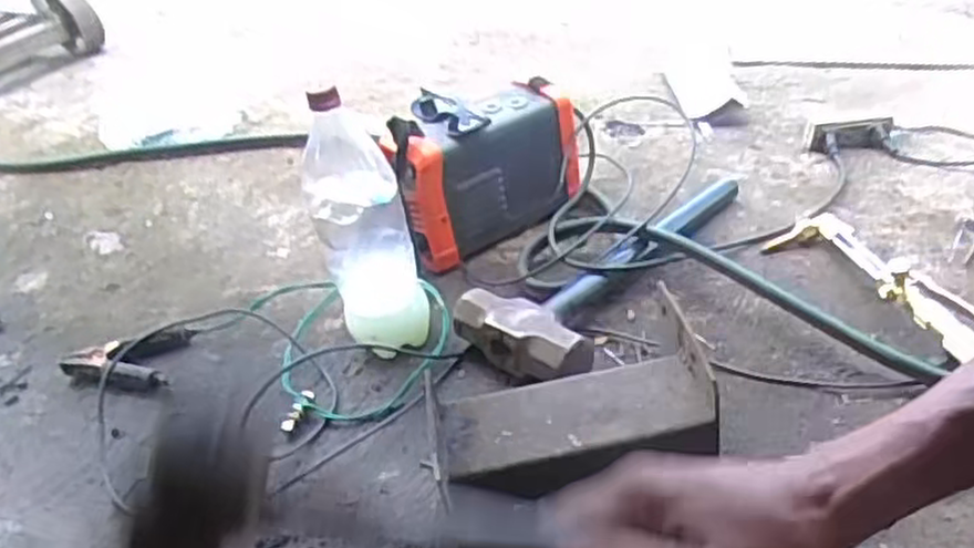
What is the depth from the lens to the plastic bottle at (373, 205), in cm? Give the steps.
Edge pixels: (318, 90), (389, 356)
Physical span across the line of sight ≈ 30.0 cm
Span in pixels = sqrt((389 - 318)^2 + (356 - 90)^2) = 275 px
Focal length ≈ 820 px
Depth = focal length * physical span / span in pixels = 820 * 30.0 / 275 = 89.5 cm
